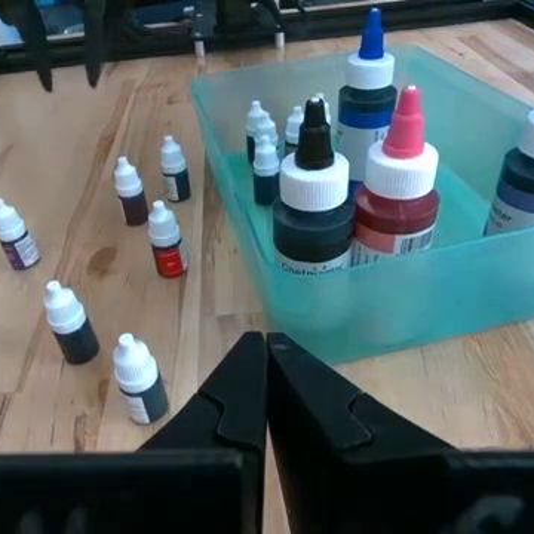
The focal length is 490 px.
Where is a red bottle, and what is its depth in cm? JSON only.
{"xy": [398, 198], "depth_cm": 19.6}
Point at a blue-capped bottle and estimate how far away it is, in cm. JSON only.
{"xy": [368, 94], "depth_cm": 28.5}
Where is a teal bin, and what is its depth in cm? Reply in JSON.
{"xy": [470, 287], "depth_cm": 20.4}
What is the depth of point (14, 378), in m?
0.246
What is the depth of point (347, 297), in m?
0.195
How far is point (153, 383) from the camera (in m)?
0.204
